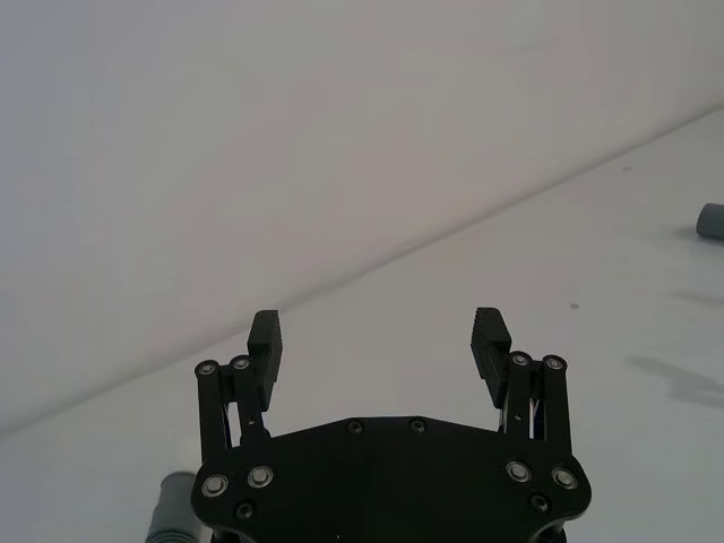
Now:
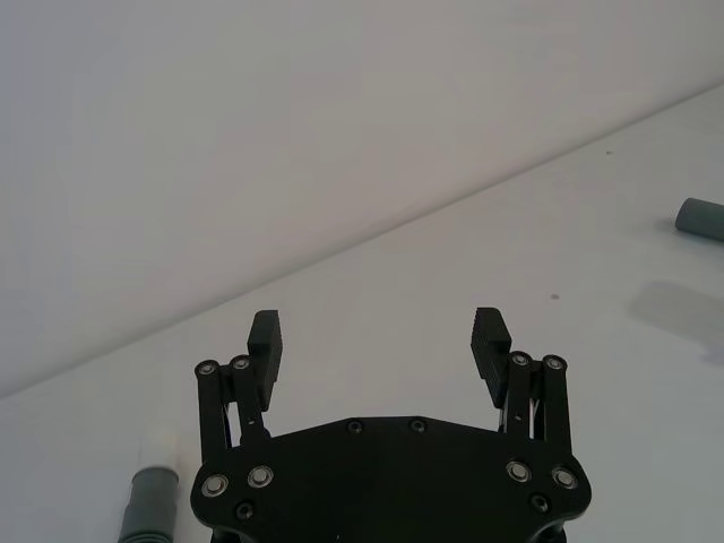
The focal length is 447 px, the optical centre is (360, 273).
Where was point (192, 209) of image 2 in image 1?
[221, 235]
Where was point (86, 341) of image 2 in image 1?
[124, 360]
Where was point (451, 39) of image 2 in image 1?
[458, 68]
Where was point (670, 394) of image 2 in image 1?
[693, 396]
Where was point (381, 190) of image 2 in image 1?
[399, 213]
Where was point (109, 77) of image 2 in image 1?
[146, 117]
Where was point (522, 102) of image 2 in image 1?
[533, 124]
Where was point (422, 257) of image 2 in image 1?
[440, 274]
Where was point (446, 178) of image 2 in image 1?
[462, 200]
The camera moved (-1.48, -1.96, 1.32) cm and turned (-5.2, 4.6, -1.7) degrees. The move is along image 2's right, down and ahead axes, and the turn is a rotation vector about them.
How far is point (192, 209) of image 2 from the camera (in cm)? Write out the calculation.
Match in image 1: (221, 235)
Lens distortion: small
Corrected for the turn = (221, 235) rotated by (5.2, -4.6, 1.7) degrees = (180, 187)
Disparity in y = 187 − 209 = -22 px
Pixels from centre = 187 − 273 = -86 px
Depth = (focal length × move down − pixels from centre × move ahead) / disparity = (447 × (-1.96) − (-86) × 1.32) / (-22) = (-876.12 − (-113.52)) / (-22) = -762.6 / (-22) = 34.7 cm
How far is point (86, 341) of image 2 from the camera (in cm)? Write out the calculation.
Match in image 1: (124, 360)
Lens distortion: small
Corrected for the turn = (124, 360) rotated by (5.2, -4.6, 1.7) degrees = (77, 314)
Disparity in y = 314 − 341 = -27 px
Pixels from centre = 314 − 273 = 41 px
Depth = (focal length × move down − pixels from centre × move ahead) / disparity = (447 × (-1.96) − 41 × 1.32) / (-27) = (-876.12 − 54.12) / (-27) = -930.24 / (-27) = 34.5 cm
